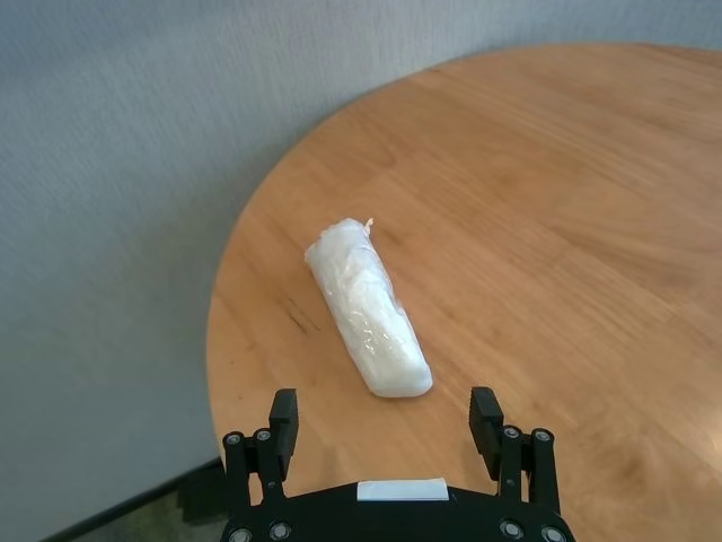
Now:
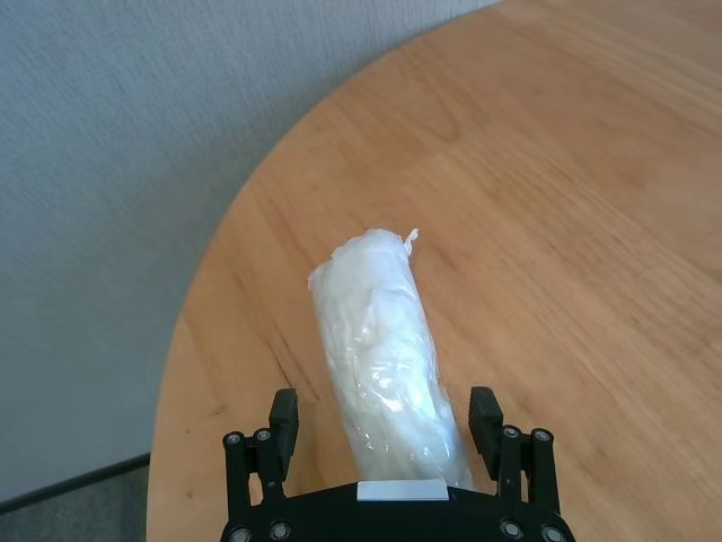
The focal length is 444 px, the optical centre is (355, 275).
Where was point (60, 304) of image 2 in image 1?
[71, 334]
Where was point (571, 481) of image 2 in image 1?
[480, 350]
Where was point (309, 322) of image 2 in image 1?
[306, 286]
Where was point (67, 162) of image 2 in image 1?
[94, 205]
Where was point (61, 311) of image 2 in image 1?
[70, 341]
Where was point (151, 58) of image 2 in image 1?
[167, 123]
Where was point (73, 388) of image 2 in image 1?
[70, 424]
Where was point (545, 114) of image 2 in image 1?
[449, 145]
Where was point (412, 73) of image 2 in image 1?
[357, 125]
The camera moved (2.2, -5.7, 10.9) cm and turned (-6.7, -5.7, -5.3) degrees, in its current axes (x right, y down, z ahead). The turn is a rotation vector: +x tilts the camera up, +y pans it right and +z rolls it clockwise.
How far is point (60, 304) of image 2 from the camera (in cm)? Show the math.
In image 1: (71, 334)
Lens distortion: small
Corrected for the turn = (71, 334) rotated by (6.7, 5.7, 5.3) degrees = (129, 257)
Disparity in x = 129 - 60 = 69 px
Pixels from centre = 129 - 355 = -226 px
Depth = (focal length * move right - pixels from centre * move ahead) / disparity = (444 * 2.2 - (-226) * 10.9) / 69 = (976.8 - (-2463.4)) / 69 = 3440.2 / 69 = 49.9 cm
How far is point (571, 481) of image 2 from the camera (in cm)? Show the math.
In image 1: (480, 350)
Lens distortion: small
Corrected for the turn = (480, 350) rotated by (6.7, 5.7, 5.3) degrees = (522, 312)
Disparity in y = 312 - 481 = -169 px
Pixels from centre = 312 - 275 = 37 px
Depth = (focal length * move down - pixels from centre * move ahead) / disparity = (444 * (-5.7) - 37 * 10.9) / (-169) = (-2530.8 - 403.3) / (-169) = -2934.1 / (-169) = 17.4 cm
